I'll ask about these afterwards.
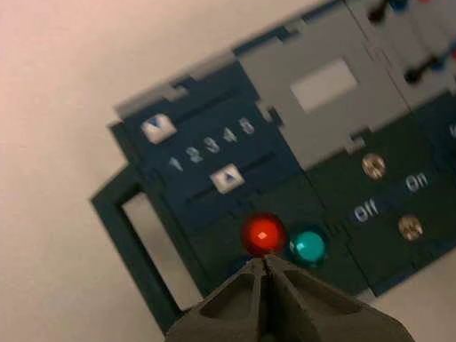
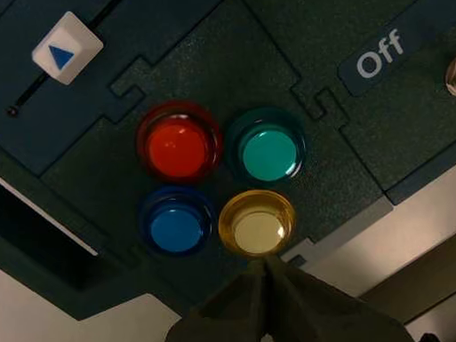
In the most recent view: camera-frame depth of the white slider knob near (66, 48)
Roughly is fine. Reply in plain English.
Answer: The depth at the white slider knob near (66, 48) is 12 centimeters.
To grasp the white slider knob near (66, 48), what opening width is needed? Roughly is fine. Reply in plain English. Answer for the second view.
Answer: To grasp the white slider knob near (66, 48), the gripper must open about 2 centimeters.
